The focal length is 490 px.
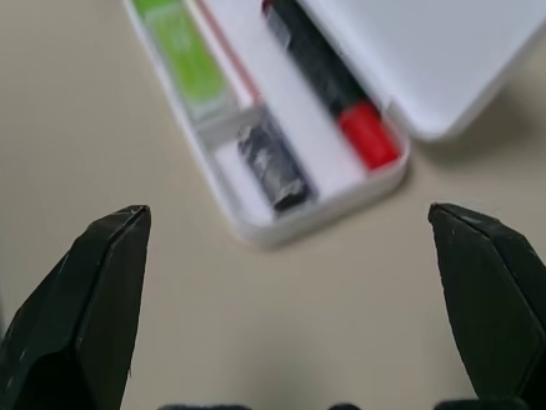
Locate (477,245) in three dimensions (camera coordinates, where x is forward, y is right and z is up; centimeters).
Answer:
(10.3, 4.2, -0.8)

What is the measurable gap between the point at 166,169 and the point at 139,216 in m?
0.12

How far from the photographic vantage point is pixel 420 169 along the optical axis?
228 millimetres

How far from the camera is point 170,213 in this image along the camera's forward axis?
0.22 meters

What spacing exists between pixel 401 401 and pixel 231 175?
11.5 centimetres

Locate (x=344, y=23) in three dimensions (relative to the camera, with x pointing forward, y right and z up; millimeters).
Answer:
(244, 35, 90)

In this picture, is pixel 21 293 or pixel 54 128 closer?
pixel 21 293

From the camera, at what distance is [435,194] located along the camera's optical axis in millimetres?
221

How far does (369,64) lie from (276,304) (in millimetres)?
119

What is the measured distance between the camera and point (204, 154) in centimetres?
22.5

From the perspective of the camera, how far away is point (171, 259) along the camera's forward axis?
0.686ft

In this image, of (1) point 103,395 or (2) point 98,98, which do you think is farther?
(2) point 98,98

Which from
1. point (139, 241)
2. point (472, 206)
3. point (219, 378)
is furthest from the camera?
point (472, 206)

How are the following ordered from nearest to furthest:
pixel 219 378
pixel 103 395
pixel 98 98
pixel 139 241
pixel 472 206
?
1. pixel 103 395
2. pixel 139 241
3. pixel 219 378
4. pixel 472 206
5. pixel 98 98

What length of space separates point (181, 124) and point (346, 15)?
97 millimetres

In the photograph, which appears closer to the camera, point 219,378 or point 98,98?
point 219,378

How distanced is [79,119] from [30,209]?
53 millimetres

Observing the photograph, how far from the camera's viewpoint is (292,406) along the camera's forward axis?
181 millimetres

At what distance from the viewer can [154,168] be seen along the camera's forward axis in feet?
0.76

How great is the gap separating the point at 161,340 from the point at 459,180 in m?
0.15

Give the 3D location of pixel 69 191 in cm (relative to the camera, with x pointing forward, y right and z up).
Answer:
(22.6, -9.5, 0.6)

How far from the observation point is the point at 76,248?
3.67 inches

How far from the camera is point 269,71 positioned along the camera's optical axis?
251 mm
